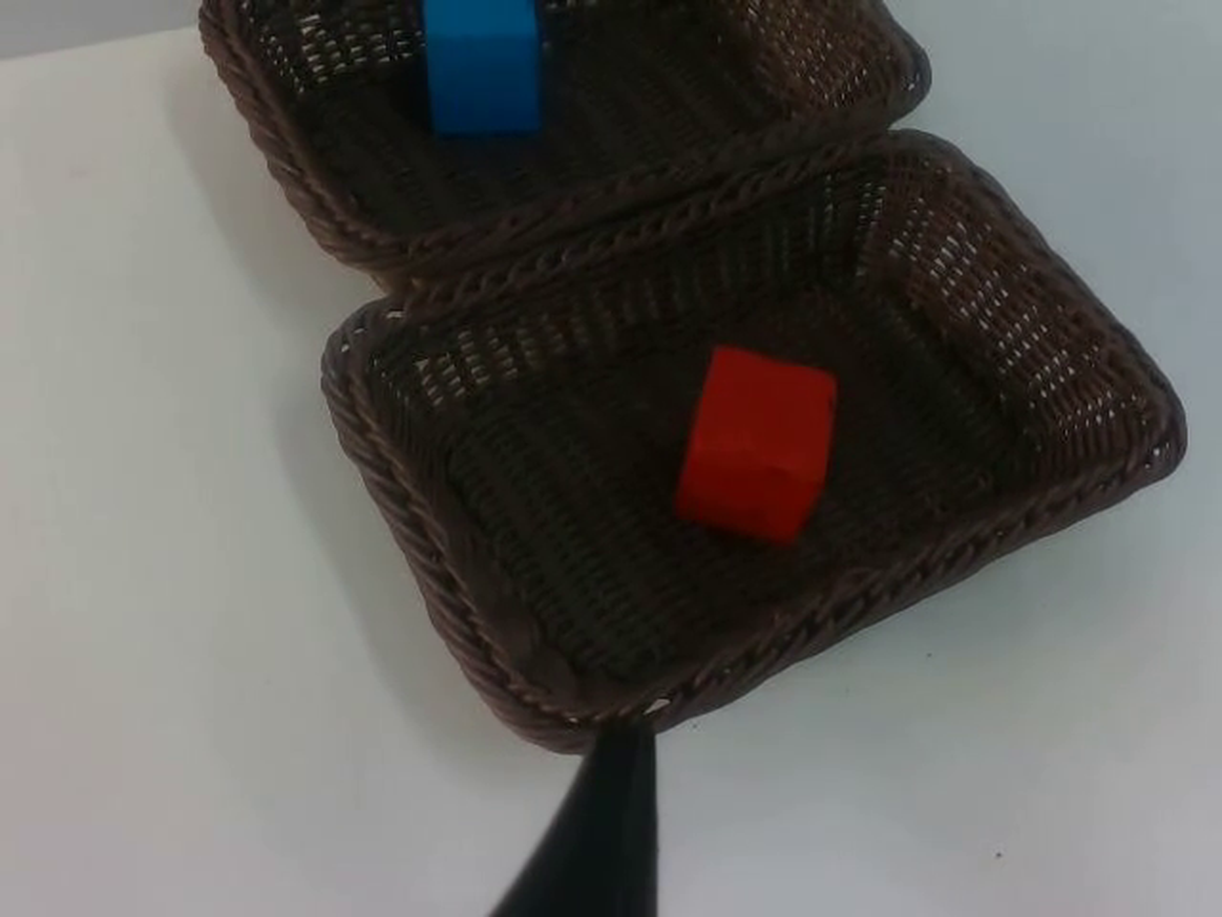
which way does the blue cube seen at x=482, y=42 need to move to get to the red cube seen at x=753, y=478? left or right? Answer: right
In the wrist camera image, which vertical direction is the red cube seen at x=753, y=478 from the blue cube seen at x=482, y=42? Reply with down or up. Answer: down
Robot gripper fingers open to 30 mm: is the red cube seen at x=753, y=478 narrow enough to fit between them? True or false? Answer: false
